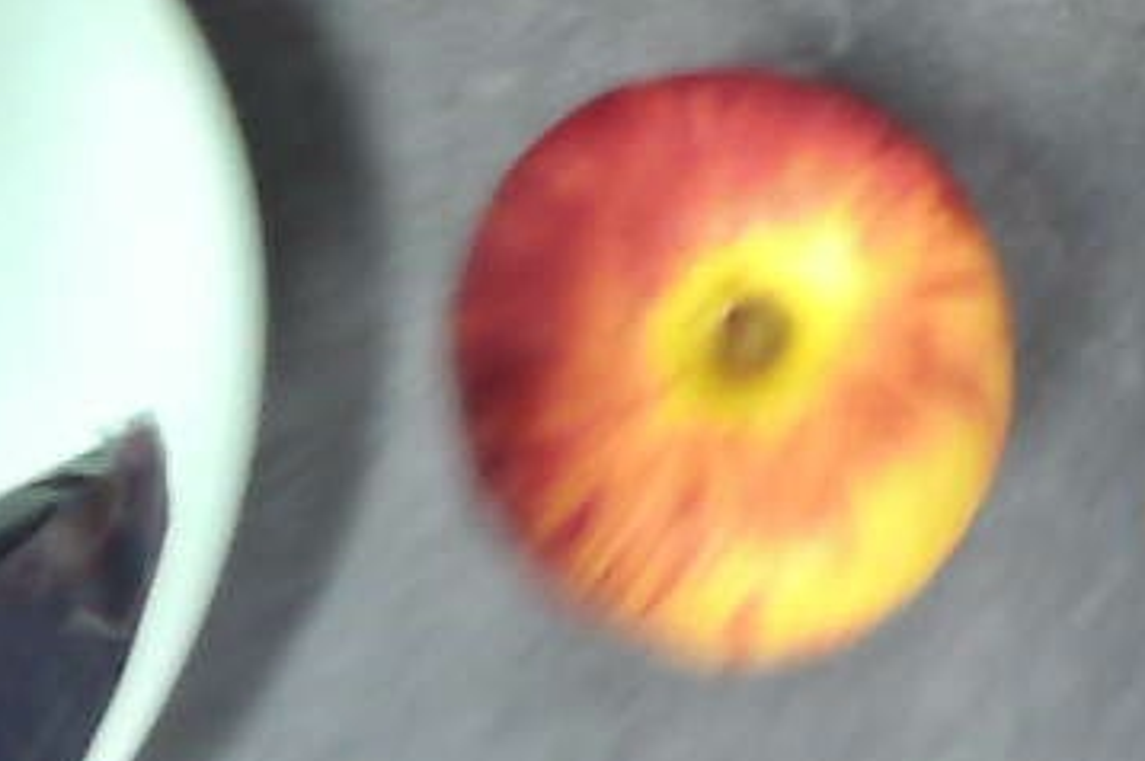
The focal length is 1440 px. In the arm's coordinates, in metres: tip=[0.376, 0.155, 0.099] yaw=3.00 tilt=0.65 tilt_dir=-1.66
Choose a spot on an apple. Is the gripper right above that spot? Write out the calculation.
Apple: at (734, 369)
Where the gripper would land: (676, 487)
Offset right in the picture ~ 0.006 m
Offset up in the picture ~ 0.014 m
Picture right, in the arm's axes = (cos(yaw), sin(yaw)) = (cos(3.00), sin(3.00)) = (-0.990, 0.141)
Picture up, in the arm's axes = (-sin(yaw), cos(yaw)) = (-0.141, -0.990)
Move = offset right * picture right + offset up * picture up = 0.006 * (-0.990, 0.141) + 0.014 * (-0.141, -0.990) = (-0.008, -0.013) m
New position = tip + move = (0.376, 0.155) + (-0.008, -0.013) = (0.368, 0.142) m
Distance to move = sqrt((-0.008)**2 + (-0.013)**2) = 0.015 m
Lined up (within 0.02 m)? 0.015 < 0.02, so yes
